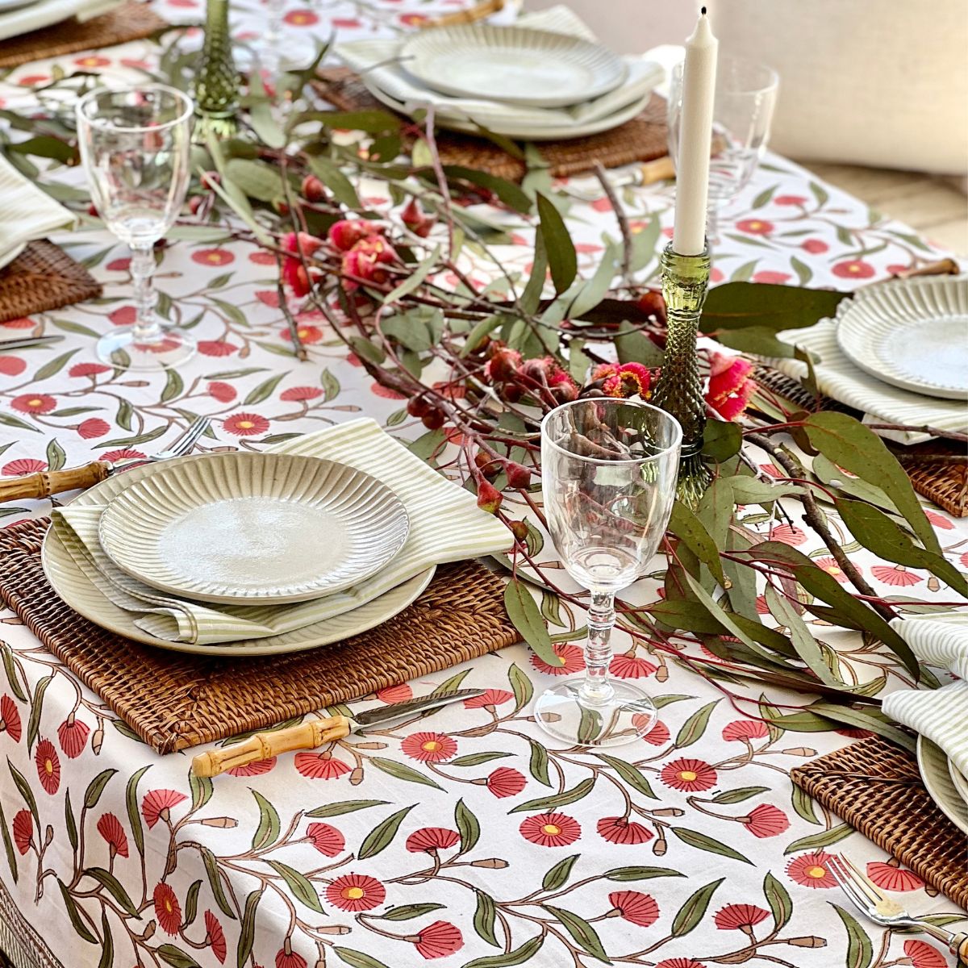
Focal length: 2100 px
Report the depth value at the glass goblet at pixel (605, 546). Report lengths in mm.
1238
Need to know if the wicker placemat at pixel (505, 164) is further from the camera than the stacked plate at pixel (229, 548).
yes
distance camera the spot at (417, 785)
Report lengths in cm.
122.9
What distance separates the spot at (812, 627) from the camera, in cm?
137.0
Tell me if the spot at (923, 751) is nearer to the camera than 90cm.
no
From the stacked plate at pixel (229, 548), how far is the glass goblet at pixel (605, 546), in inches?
10.4
